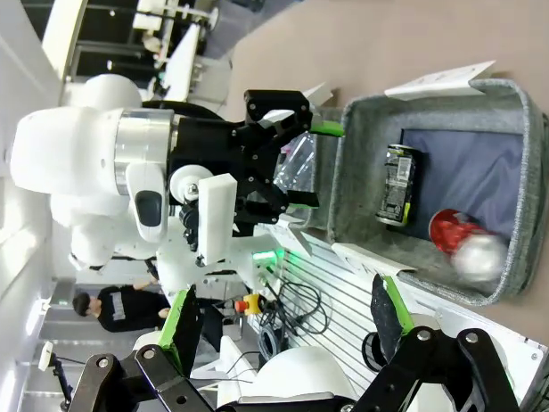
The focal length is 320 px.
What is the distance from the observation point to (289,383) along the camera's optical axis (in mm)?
311

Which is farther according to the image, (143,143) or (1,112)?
(1,112)

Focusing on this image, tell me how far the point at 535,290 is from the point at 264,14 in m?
3.362

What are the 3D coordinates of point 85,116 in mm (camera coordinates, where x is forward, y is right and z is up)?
(258, -174, 84)

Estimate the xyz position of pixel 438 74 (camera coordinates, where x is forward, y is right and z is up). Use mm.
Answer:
(371, 216, 175)

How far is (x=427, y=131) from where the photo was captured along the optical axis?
43.9 centimetres

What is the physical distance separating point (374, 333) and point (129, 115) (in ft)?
1.846

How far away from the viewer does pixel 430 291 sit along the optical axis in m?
0.322

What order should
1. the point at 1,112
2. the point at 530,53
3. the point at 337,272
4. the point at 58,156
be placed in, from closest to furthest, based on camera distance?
the point at 58,156, the point at 530,53, the point at 337,272, the point at 1,112

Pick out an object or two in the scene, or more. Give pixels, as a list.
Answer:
- basket (432, 103)

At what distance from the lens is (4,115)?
7.925ft

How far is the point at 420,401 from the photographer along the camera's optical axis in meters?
0.343

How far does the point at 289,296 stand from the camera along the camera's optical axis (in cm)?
101.4

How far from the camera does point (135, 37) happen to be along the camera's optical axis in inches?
192.11

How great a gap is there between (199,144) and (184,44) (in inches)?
88.50

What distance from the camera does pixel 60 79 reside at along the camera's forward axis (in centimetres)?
431.9

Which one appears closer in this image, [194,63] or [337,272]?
[337,272]

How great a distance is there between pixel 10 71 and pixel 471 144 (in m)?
3.823
